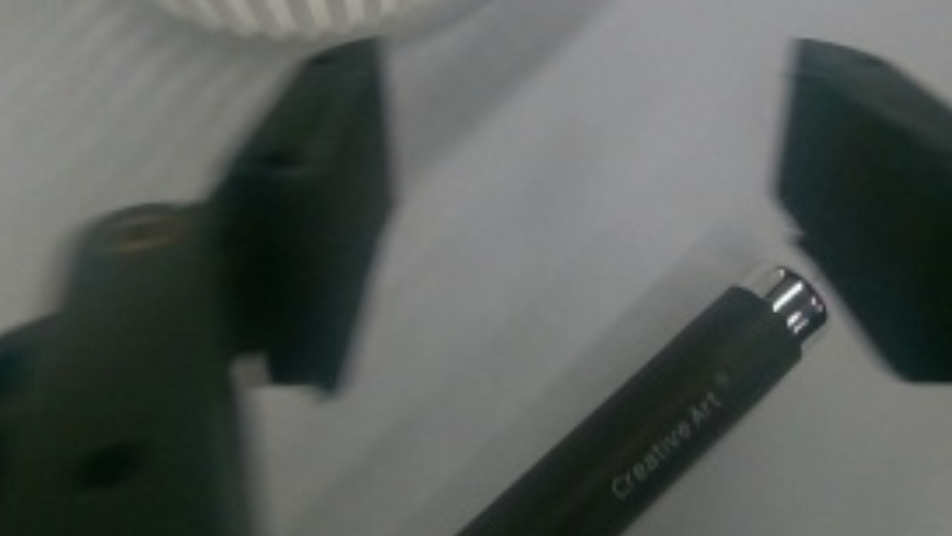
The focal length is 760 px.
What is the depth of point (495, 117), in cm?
16.8
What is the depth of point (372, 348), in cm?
14.9
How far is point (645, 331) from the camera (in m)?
0.157
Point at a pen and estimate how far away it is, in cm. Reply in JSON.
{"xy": [593, 485], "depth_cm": 12.9}
